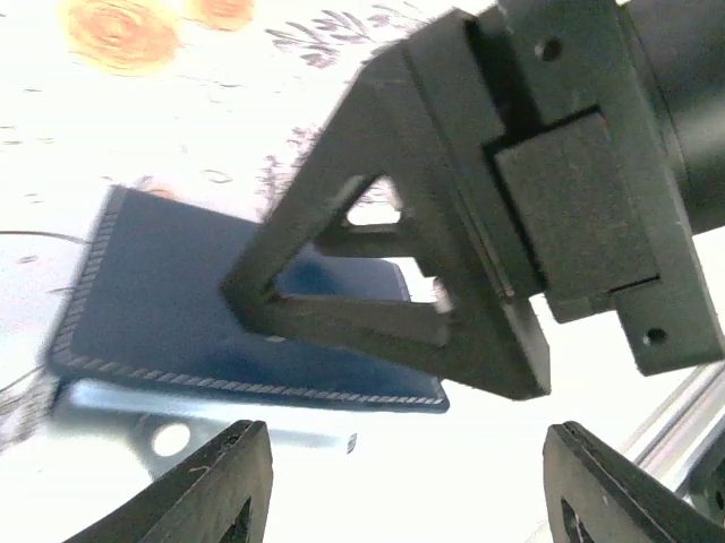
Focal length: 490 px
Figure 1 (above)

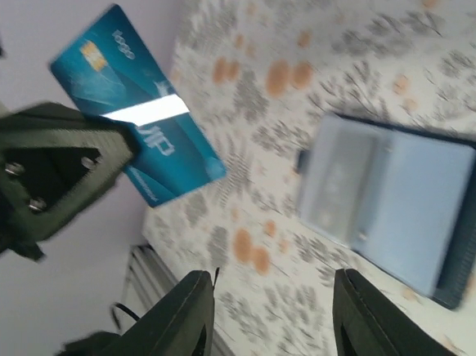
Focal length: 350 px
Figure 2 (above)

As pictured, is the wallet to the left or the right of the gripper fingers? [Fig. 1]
left

